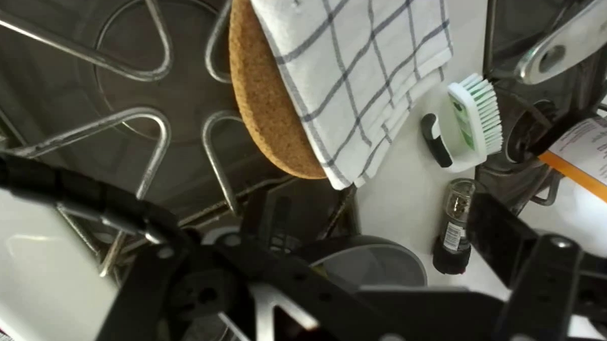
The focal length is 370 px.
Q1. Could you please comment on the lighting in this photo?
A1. The lighting is uneven, with bright white surfaces and dark shadows around the gripper.

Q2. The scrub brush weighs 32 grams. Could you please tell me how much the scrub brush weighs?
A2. The scrub brush weighs 32 grams.

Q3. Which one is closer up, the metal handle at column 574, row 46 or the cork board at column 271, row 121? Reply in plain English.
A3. The cork board, it seems.

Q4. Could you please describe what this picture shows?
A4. A wrist or gripper camera looks down past dark mechanical parts at a stovetop with metal grates, a cork item, a checked cloth, a scrub brush and a small dark bottle on a white surface.

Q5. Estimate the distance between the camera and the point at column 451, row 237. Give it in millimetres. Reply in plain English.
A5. I'd say 454 mm.

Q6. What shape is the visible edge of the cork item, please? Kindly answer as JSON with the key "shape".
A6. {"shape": "rounded"}

